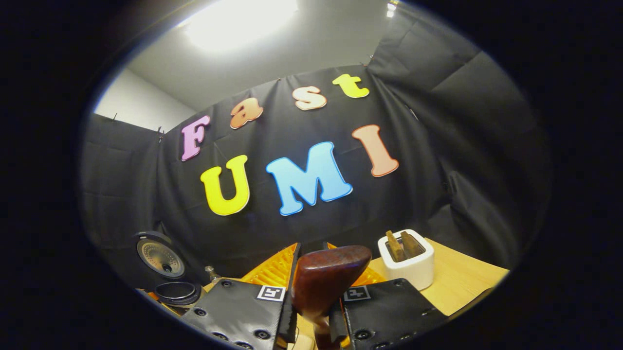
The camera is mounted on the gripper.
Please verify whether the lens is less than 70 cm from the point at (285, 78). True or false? False
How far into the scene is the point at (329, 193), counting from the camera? About 69.9 cm.
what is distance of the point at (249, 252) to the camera The camera is 65.9 cm from the point at (249, 252).
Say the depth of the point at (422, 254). I'd say 24.4 cm.
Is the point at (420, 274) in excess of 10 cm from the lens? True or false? True
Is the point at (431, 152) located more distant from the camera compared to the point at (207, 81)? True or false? False
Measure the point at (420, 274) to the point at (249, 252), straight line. 73.6 cm
